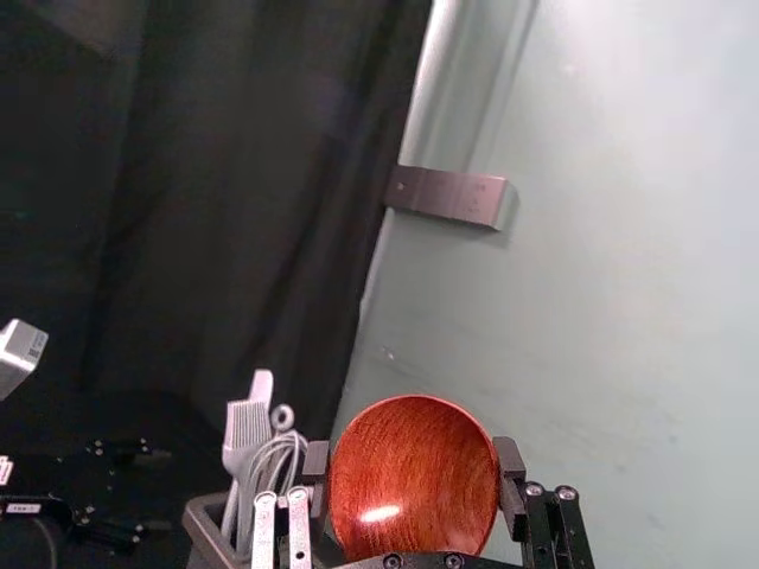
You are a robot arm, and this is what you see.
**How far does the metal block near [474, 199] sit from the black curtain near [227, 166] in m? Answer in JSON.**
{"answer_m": 0.451}

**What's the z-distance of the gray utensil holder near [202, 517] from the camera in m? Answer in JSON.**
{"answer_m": 0.329}

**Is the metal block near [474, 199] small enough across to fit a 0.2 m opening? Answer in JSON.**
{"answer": true}

